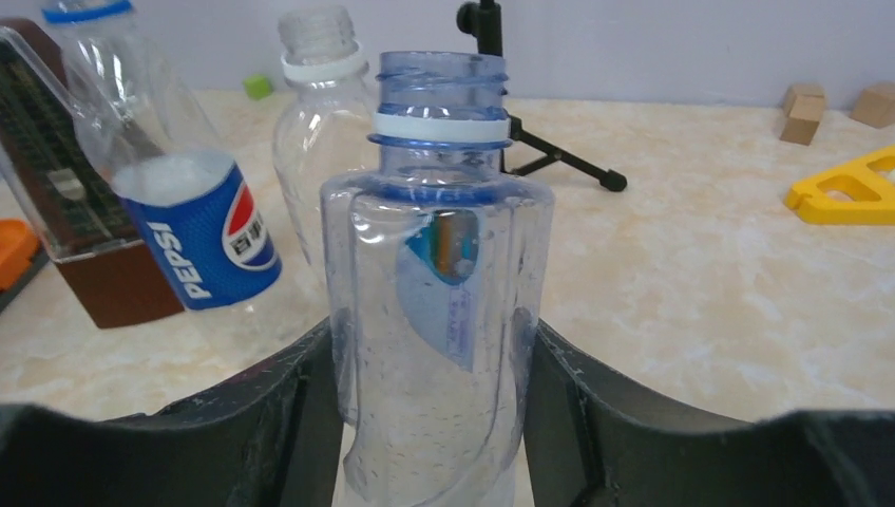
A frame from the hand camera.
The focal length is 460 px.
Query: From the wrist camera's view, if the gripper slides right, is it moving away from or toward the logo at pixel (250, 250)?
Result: away from
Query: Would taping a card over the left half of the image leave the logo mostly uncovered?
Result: no
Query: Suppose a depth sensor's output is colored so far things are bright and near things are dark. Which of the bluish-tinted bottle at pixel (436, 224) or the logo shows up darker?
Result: the bluish-tinted bottle
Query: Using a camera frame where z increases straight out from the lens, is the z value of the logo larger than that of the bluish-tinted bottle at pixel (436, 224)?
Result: yes
